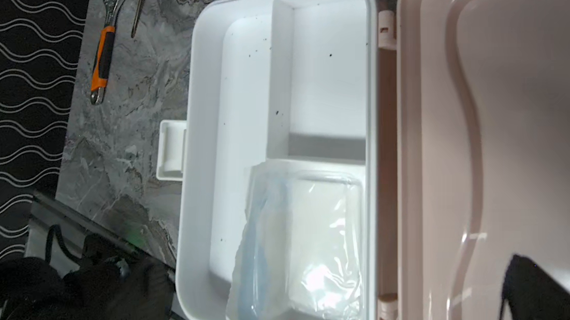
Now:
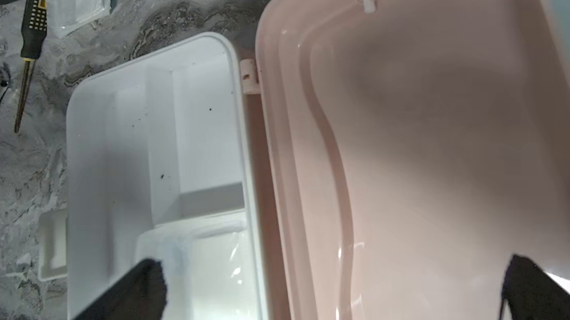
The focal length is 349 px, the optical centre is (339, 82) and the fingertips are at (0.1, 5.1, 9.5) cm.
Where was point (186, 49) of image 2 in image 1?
out of view
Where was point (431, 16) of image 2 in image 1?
out of view
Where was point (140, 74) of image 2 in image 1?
[265, 5]
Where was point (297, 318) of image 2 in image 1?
[404, 288]
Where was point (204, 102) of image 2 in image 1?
[325, 46]
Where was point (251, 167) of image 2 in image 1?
[376, 126]
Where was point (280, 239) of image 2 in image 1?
[397, 206]
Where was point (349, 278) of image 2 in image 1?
[466, 266]
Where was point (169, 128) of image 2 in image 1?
[287, 66]
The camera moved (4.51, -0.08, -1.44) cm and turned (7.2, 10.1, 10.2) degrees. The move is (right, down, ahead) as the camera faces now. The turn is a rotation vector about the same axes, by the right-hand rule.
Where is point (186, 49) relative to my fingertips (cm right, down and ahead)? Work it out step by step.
In image 1: out of view, so can't triangulate
Depth ~ 24.2 cm
Right of the camera ~ -10.7 cm
Down from the camera ~ -2.1 cm
From the fingertips = (right, down, depth) - fingertips = (-10.7, -2.1, 24.2) - (0.1, 5.1, 9.5) = (-10.8, -7.2, 14.7) cm
Would the fingertips close on that exact spot? no
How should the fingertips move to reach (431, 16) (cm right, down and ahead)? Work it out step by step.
In image 1: out of view, so can't triangulate
Depth ~ 16.7 cm
Right of the camera ~ 4.4 cm
Down from the camera ~ -3.0 cm
From the fingertips = (right, down, depth) - fingertips = (4.4, -3.0, 16.7) - (0.1, 5.1, 9.5) = (4.3, -8.1, 7.2) cm
Would the fingertips close on that exact spot? no
